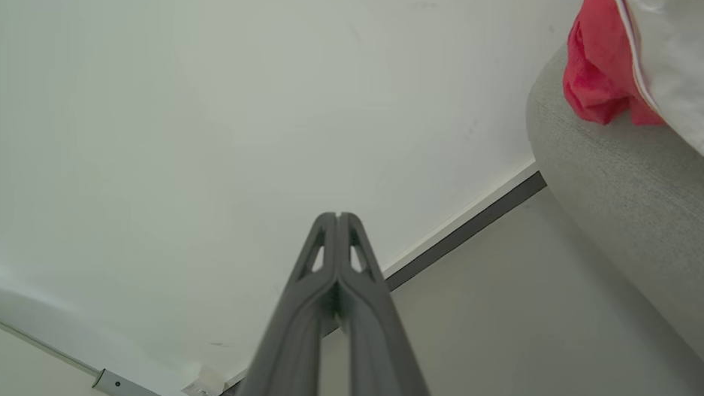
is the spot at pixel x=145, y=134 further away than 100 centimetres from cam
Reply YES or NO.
NO.
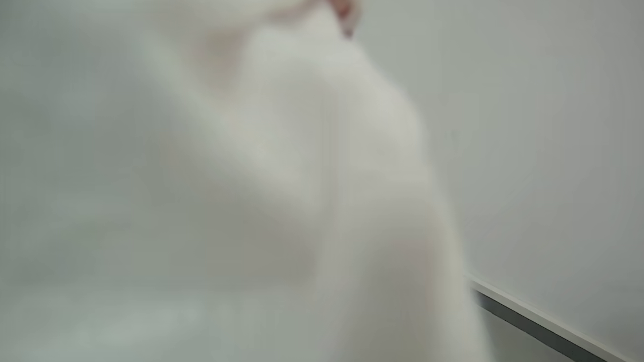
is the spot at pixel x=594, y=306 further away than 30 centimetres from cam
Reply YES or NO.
YES.
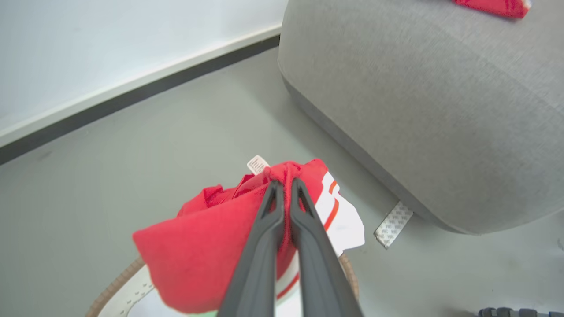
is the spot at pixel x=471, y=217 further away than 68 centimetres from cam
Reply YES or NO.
NO.
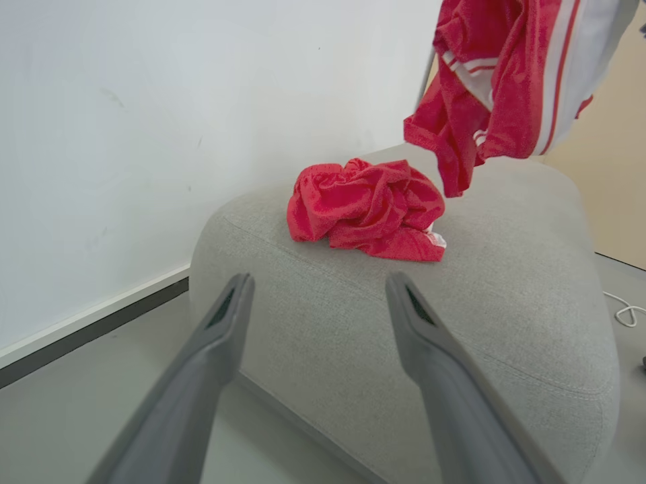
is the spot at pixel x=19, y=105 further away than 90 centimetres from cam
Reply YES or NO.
NO.
